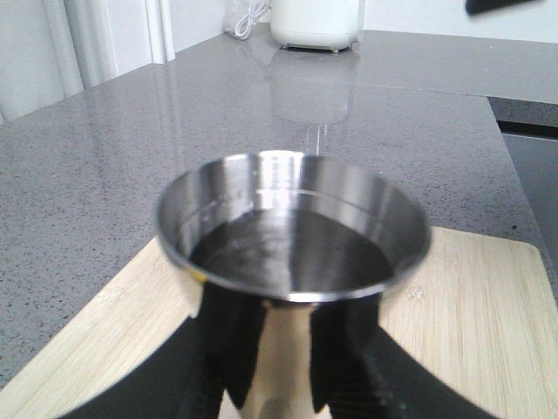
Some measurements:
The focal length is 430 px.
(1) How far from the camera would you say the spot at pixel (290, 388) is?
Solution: 83mm
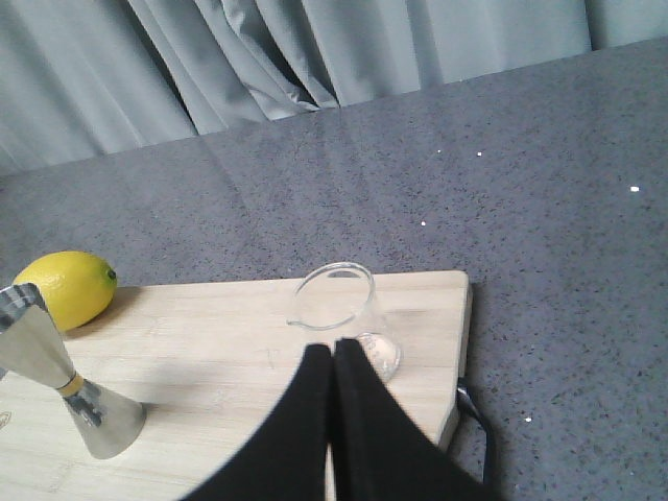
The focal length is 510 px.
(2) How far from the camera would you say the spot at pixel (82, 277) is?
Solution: 411mm
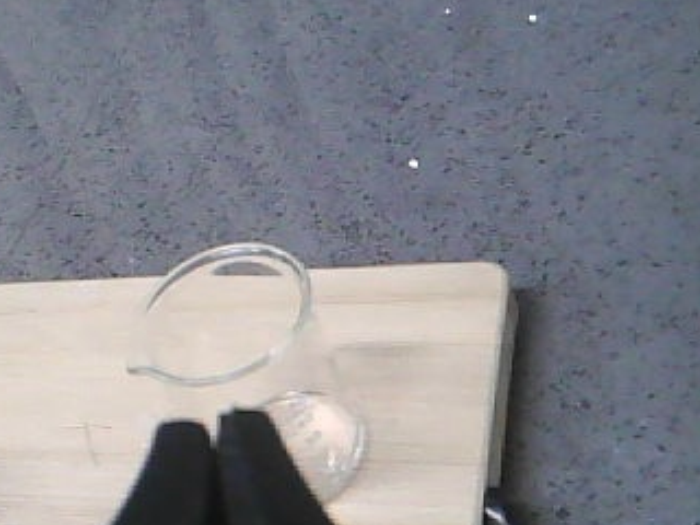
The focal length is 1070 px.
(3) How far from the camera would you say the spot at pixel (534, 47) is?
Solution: 462mm
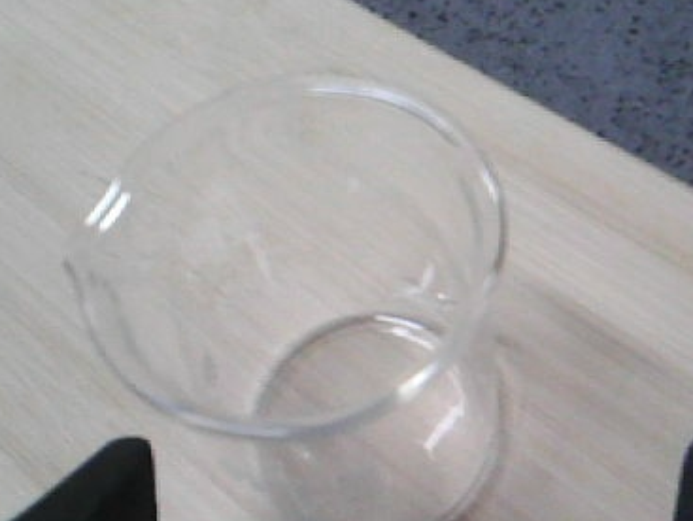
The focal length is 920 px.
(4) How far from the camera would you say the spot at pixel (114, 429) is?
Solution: 166mm
